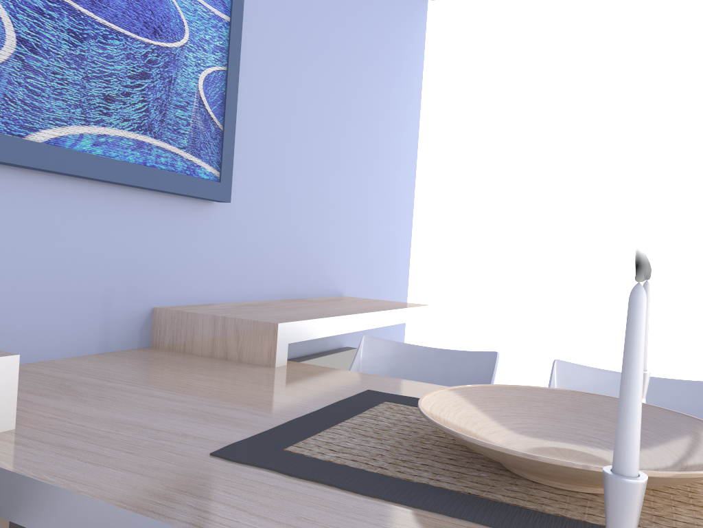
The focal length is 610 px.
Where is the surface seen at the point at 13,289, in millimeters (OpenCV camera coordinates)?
(-816, 62, 1469)

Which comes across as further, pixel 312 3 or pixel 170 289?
pixel 312 3

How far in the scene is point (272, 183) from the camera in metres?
2.42

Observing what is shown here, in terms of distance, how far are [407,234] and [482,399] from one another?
2.64 meters

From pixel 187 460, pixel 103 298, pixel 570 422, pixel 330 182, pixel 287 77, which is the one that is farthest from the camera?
pixel 330 182

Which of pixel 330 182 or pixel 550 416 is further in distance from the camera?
pixel 330 182

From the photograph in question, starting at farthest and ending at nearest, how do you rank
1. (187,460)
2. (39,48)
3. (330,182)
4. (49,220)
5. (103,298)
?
(330,182)
(103,298)
(49,220)
(39,48)
(187,460)

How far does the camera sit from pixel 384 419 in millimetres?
1207

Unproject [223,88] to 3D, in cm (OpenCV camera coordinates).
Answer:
(-42, -58, 201)

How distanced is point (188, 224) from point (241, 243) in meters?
0.30

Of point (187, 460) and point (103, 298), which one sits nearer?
point (187, 460)

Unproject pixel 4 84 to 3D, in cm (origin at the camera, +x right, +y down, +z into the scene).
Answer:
(-77, -39, 134)

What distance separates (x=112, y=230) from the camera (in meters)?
1.72

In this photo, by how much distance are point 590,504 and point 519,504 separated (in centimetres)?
10

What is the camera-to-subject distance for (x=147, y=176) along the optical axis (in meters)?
1.73

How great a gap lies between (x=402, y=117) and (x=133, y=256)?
85.7 inches

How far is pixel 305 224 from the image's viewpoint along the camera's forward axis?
2.66 metres

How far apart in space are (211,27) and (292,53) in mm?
601

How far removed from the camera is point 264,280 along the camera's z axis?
2414 mm

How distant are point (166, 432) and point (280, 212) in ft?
5.03

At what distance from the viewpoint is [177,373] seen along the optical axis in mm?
1513

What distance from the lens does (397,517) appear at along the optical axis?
0.75m

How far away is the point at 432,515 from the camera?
766mm
